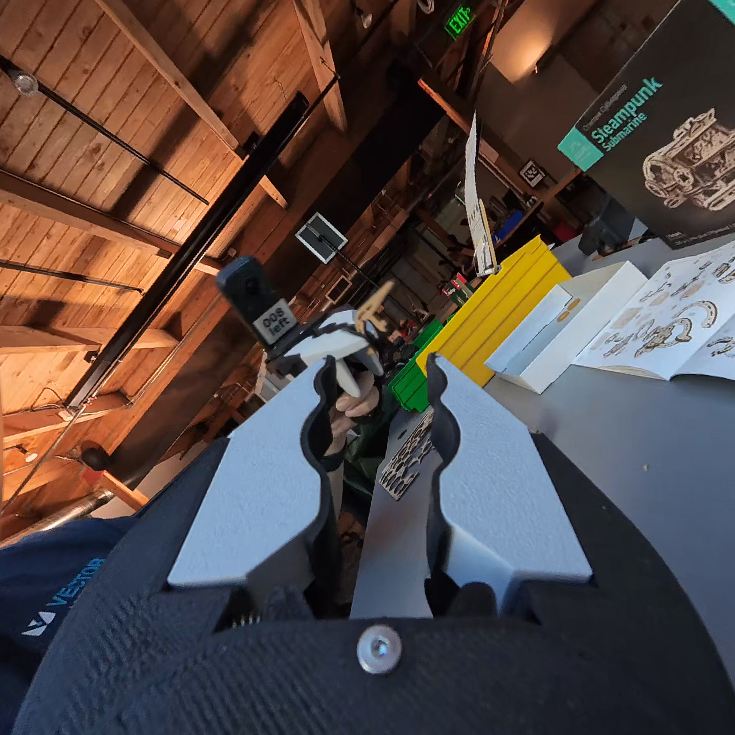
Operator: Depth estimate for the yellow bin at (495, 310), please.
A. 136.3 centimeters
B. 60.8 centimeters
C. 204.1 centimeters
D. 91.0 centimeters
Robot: B. 60.8 centimeters
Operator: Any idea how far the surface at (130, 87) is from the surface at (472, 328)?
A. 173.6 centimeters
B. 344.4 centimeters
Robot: B. 344.4 centimeters
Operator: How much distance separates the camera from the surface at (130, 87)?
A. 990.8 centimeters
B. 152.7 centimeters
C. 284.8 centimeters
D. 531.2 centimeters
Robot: C. 284.8 centimeters
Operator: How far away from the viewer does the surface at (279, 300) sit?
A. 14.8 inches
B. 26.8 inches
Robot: A. 14.8 inches
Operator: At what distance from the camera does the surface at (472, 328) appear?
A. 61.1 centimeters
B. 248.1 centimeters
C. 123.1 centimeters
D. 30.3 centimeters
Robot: A. 61.1 centimeters
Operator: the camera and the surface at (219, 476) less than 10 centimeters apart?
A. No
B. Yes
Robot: B. Yes
